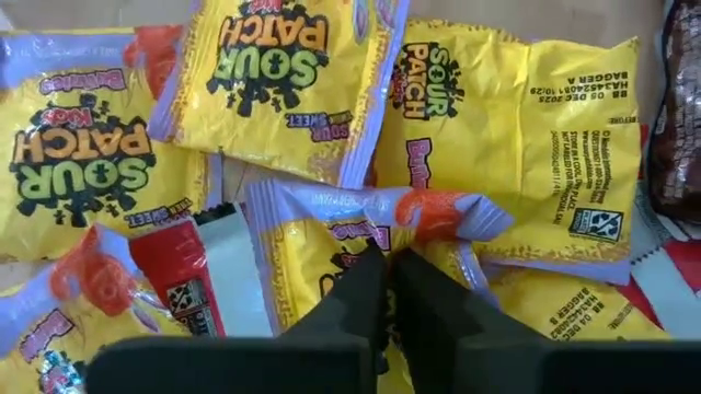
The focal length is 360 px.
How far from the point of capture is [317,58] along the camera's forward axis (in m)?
0.104

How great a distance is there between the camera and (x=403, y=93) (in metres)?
0.110

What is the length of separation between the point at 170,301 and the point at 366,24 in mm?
100

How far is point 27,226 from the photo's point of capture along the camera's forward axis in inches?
4.13

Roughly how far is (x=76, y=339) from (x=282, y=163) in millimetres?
77

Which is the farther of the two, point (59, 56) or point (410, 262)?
point (59, 56)

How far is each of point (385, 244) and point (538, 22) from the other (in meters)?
0.101

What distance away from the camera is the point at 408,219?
9.9cm

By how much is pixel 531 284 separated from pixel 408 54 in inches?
3.24

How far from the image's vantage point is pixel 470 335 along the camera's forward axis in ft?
0.187

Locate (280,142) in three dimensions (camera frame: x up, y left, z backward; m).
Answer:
(0.017, 0.021, -0.104)

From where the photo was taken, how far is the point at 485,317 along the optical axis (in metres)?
0.063

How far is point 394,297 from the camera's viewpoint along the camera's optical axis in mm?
94

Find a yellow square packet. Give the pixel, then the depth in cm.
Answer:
(362, 236), 10.2 cm

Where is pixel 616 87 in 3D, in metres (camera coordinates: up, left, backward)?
(0.035, -0.081, -0.108)

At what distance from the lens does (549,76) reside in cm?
11.1
